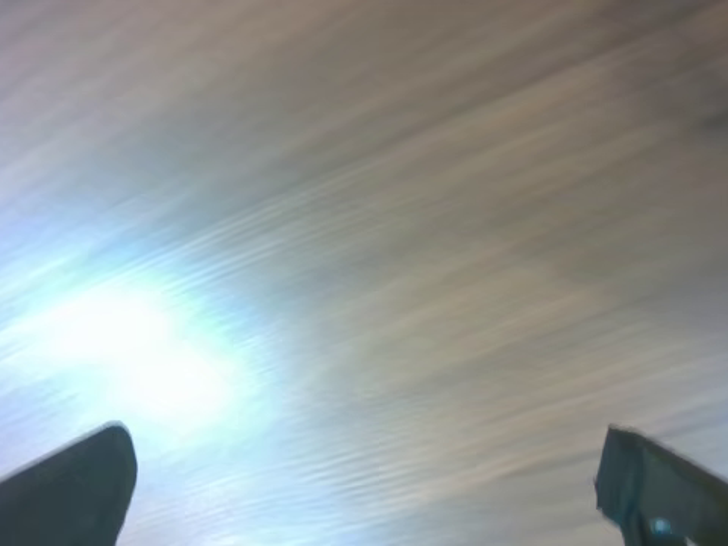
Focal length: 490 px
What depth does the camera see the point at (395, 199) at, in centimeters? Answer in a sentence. The distance between the lens and the point at (395, 199) is 20.1cm.
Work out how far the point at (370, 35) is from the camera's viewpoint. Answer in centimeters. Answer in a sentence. Seen from the camera, the point at (370, 35) lies at a depth of 19.7cm.
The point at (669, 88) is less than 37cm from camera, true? yes
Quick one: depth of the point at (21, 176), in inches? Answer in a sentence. The distance between the lens and the point at (21, 176) is 9.3in.
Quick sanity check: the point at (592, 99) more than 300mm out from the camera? no
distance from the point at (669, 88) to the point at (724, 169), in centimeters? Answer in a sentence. The direct distance between the point at (669, 88) and the point at (724, 169) works out to 3.5cm.
